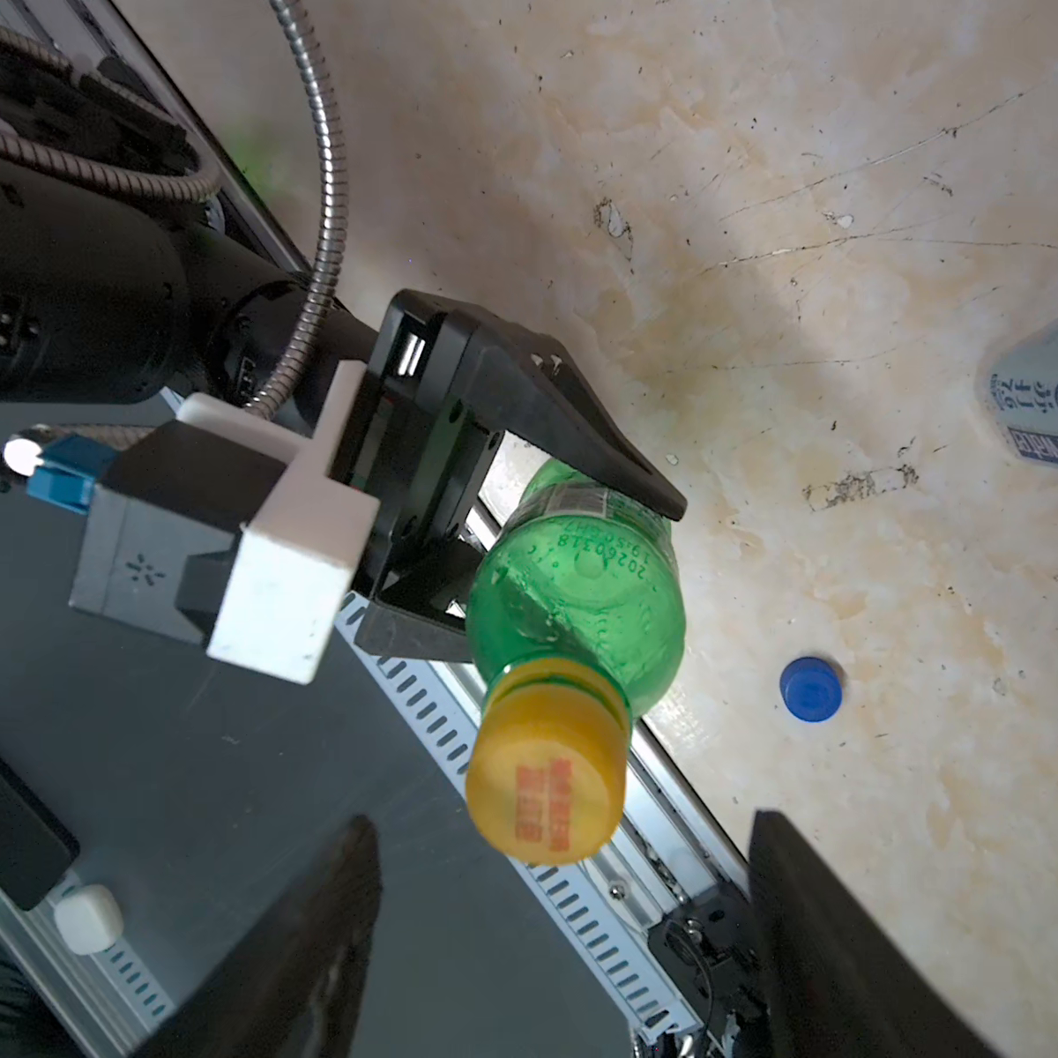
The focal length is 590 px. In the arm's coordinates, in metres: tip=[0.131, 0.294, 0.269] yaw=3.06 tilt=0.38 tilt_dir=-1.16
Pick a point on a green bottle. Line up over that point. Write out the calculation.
Green bottle: at (576, 588)
Where the gripper would land: (578, 824)
Offset right in the picture: about -0.009 m
Offset up in the picture: about 0.027 m
Picture right, in the arm's axes = (cos(yaw), sin(yaw)) = (cos(3.06), sin(3.06)) = (-0.997, 0.082)
Picture up, in the arm's axes = (-sin(yaw), cos(yaw)) = (-0.082, -0.997)
Move = offset right * picture right + offset up * picture up = -0.009 * (-0.997, 0.082) + 0.027 * (-0.082, -0.997) = (0.007, -0.028) m
New position = tip + move = (0.131, 0.294) + (0.007, -0.028) = (0.138, 0.266) m
Length of the move = sqrt(0.007^2 + (-0.028)^2) = 0.029 m
Lined up before the move (within 0.02 m)? 0.029 >= 0.02, so no
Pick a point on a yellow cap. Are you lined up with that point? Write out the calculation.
Yellow cap: at (547, 778)
Where the gripper would land: (578, 824)
Offset right in the picture: about -0.006 m
Offset up in the picture: about 0.009 m
Picture right, in the arm's axes = (cos(yaw), sin(yaw)) = (cos(3.06), sin(3.06)) = (-0.997, 0.082)
Picture up, in the arm's axes = (-sin(yaw), cos(yaw)) = (-0.082, -0.997)
Move = offset right * picture right + offset up * picture up = -0.006 * (-0.997, 0.082) + 0.009 * (-0.082, -0.997) = (0.005, -0.009) m
New position = tip + move = (0.131, 0.294) + (0.005, -0.009) = (0.136, 0.285) m
Length of the move = sqrt(0.005^2 + (-0.009)^2) = 0.010 m
Lined up (within 0.02 m)? 0.010 < 0.02, so yes
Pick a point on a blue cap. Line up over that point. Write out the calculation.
Blue cap: at (810, 689)
Where the gripper would land: (578, 824)
Offset right in the picture: about 0.092 m
Offset up in the picture: about -0.067 m (measured parallel to the ground, though from here the point appears above the landing spot)
Picture right, in the arm's axes = (cos(yaw), sin(yaw)) = (cos(3.06), sin(3.06)) = (-0.997, 0.082)
Picture up, in the arm's axes = (-sin(yaw), cos(yaw)) = (-0.082, -0.997)
Move = offset right * picture right + offset up * picture up = 0.092 * (-0.997, 0.082) + (-0.067) * (-0.082, -0.997) = (-0.086, 0.074) m
New position = tip + move = (0.131, 0.294) + (-0.086, 0.074) = (0.045, 0.368) m
Length of the move = sqrt((-0.086)^2 + 0.074^2) = 0.113 m
Lined up before the move (within 0.02 m)? 0.113 >= 0.02, so no
